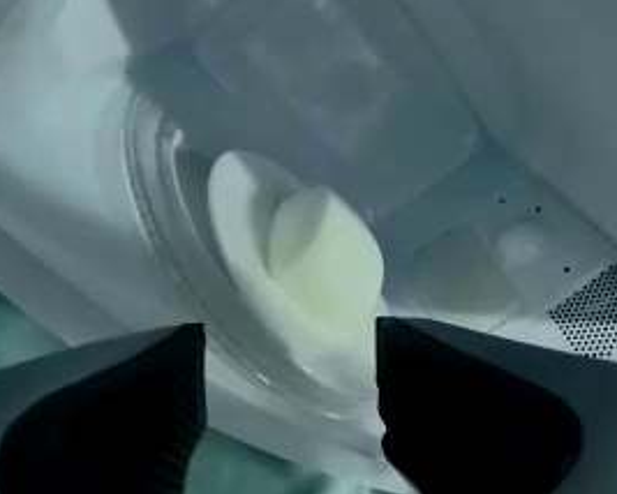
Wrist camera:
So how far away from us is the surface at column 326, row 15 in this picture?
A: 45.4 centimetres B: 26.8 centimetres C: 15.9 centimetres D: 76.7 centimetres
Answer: B
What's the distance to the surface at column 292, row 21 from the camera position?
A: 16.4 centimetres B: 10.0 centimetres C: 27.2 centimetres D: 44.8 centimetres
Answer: C
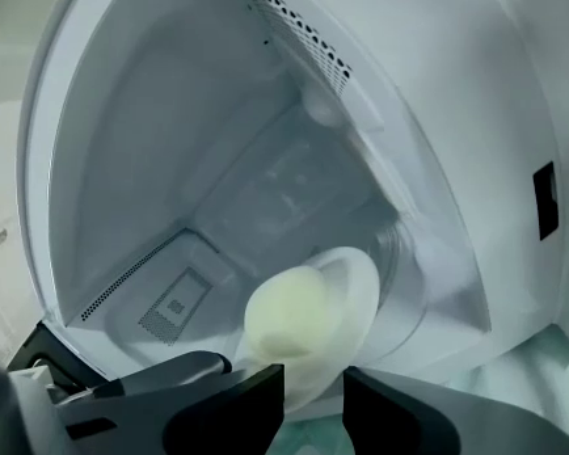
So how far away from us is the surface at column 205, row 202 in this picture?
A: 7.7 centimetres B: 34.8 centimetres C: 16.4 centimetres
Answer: B
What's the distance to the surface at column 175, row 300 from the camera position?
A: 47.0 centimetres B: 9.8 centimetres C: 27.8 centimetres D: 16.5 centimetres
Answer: C
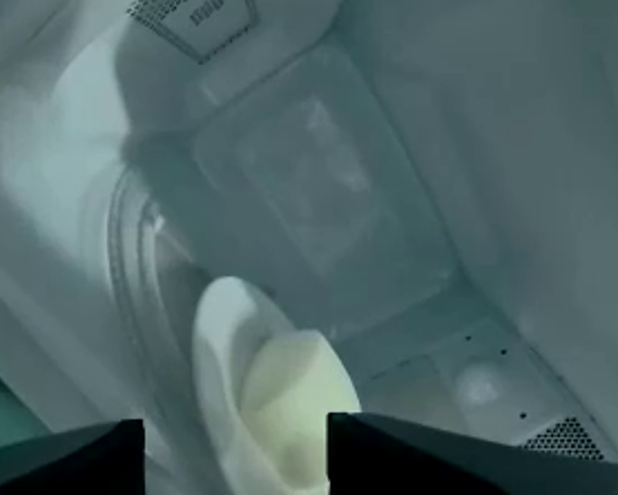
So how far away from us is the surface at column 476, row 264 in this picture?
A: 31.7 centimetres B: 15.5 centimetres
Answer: A
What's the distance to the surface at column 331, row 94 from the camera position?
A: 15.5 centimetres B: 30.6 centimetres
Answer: B
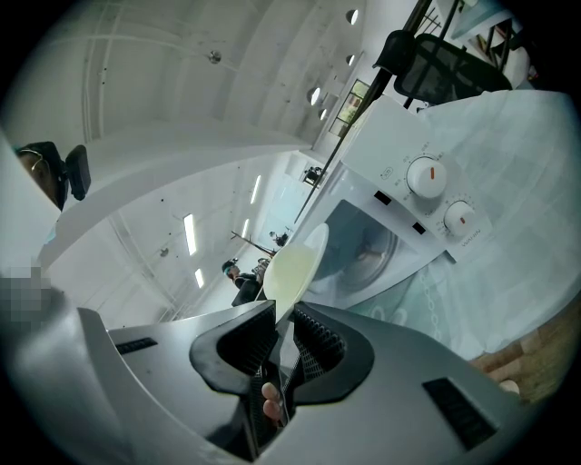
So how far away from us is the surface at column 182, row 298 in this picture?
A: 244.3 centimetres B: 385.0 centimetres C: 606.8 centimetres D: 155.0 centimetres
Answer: B
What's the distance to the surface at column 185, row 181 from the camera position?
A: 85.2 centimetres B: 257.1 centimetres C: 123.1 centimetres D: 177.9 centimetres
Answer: B
